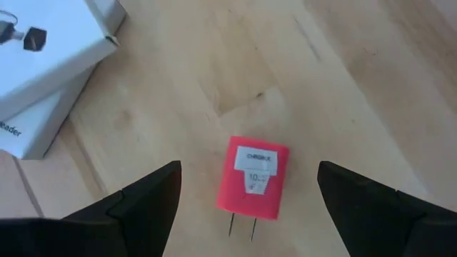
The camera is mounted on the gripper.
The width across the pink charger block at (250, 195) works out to 3 centimetres.
